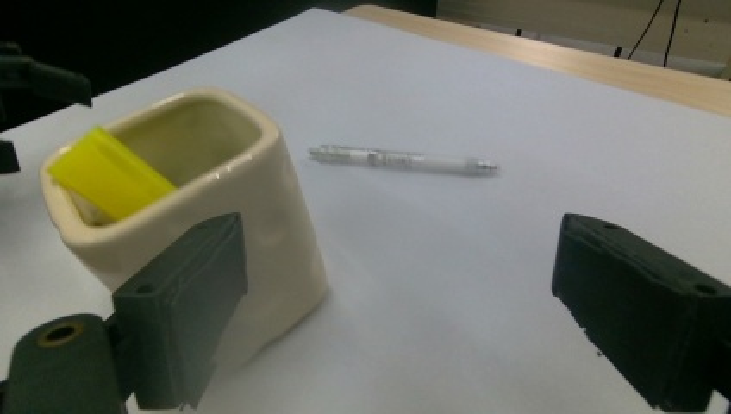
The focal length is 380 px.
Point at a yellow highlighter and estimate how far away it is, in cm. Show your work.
Location: (97, 169)
Edge pixels: (92, 203), (133, 152)
Span in pixels = √((133 − 92)² + (203 − 152)²) = 65 px
Real span ≈ 2.4 cm
Depth = focal length × real span ÷ span in pixels = 380 × 2.4 ÷ 65 = 14.0 cm
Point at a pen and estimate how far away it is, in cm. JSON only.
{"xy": [337, 154], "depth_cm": 29.5}
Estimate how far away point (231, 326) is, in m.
0.16
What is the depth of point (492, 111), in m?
0.32
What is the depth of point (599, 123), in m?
0.29
